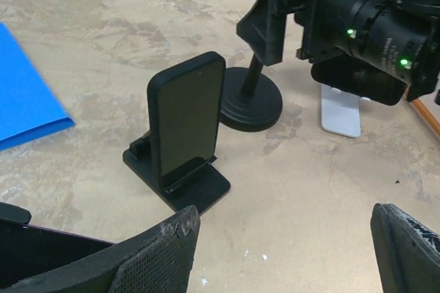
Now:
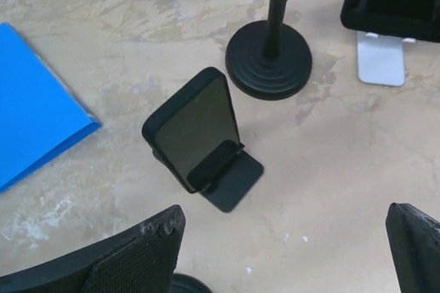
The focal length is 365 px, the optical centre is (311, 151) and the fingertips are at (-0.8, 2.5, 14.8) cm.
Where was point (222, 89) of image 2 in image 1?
[220, 77]
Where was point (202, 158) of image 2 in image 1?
[180, 164]
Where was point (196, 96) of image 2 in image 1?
[200, 69]
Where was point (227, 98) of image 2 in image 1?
[219, 94]
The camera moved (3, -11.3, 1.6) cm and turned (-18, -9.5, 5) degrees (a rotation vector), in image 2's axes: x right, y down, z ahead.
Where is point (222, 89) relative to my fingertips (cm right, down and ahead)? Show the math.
Match in image 1: (220, 77)
Lens distortion: small
Without the rotation = (220, 77) rotated by (18, 9.5, -5) degrees = (264, -44)
Disparity in y = -44 − 89 = -133 px
Pixels from centre = -44 − 151 = -195 px
Depth = (focal length × move down − pixels from centre × move ahead) ÷ disparity = (365 × (-11.3) − (-195) × 1.6) ÷ (-133) = (-4124.5 − (-312)) ÷ (-133) = -3812.5 ÷ (-133) = 28.7 cm
Right of the camera = (x − centre x) × depth ÷ focal length = (222 − 311) × 28.7 ÷ 365 = -7.0 cm
Down from the camera = (y − centre y) × depth ÷ focal length = (89 − 151) × 28.7 ÷ 365 = -4.9 cm
From the fingertips = (right, down, depth) − fingertips = (-7.0, -4.9, 28.7) − (-0.8, 2.5, 14.8) = (-6.2, -7.4, 13.9) cm
Would closing now pinch that exact spot? no
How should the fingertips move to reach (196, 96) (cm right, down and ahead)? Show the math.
Match in image 1: (200, 69)
Lens distortion: small
Without the rotation = (200, 69) rotated by (18, 9.5, -5) degrees = (242, -50)
Disparity in y = -50 − 96 = -146 px
Pixels from centre = -50 − 151 = -201 px
Depth = (focal length × move down − pixels from centre × move ahead) ÷ disparity = (365 × (-11.3) − (-201) × 1.6) ÷ (-146) = (-4124.5 − (-321.6)) ÷ (-146) = -3802.9 ÷ (-146) = 26.0 cm
Right of the camera = (x − centre x) × depth ÷ focal length = (196 − 311) × 26.0 ÷ 365 = -8.2 cm
Down from the camera = (y − centre y) × depth ÷ focal length = (96 − 151) × 26.0 ÷ 365 = -3.9 cm
From the fingertips = (right, down, depth) − fingertips = (-8.2, -3.9, 26.0) − (-0.8, 2.5, 14.8) = (-7.4, -6.4, 11.2) cm
Would closing now pinch that exact spot? no
